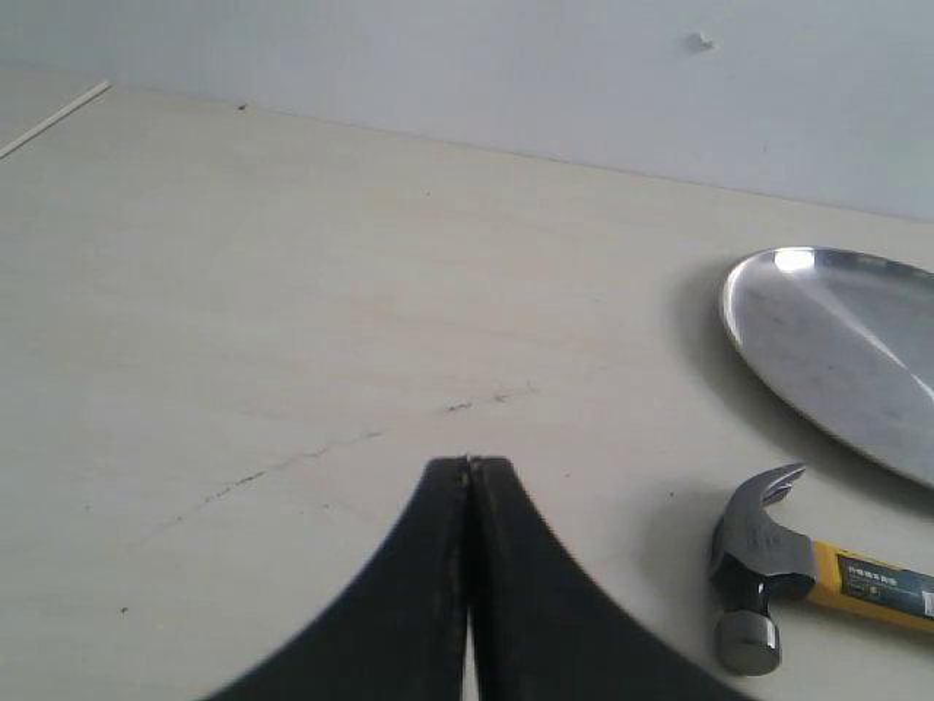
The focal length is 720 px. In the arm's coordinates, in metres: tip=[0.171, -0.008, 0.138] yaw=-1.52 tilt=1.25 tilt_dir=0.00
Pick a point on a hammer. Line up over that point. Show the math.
Hammer: pixel (761, 558)
Spot straight below the gripper: below the image
Error right in the image ≈ 0.143 m
Error up in the image ≈ 0.095 m
Image right, in the arm's axes = (cos(yaw), sin(yaw)) = (cos(-1.52), sin(-1.52)) = (0.051, -0.999)
Image up, in the arm's axes = (-sin(yaw), cos(yaw)) = (0.999, 0.051)
Move = error right * image right + error up * image up = 0.143 * (0.051, -0.999) + 0.095 * (0.999, 0.051) = (0.102, -0.138) m
Goal = tip + move = (0.171, -0.008) + (0.102, -0.138) = (0.273, -0.146) m
Length of the move = sqrt(0.102^2 + (-0.138)^2) = 0.172 m
Lined up to begin with (within 0.02 m)? 0.172 >= 0.02, so no
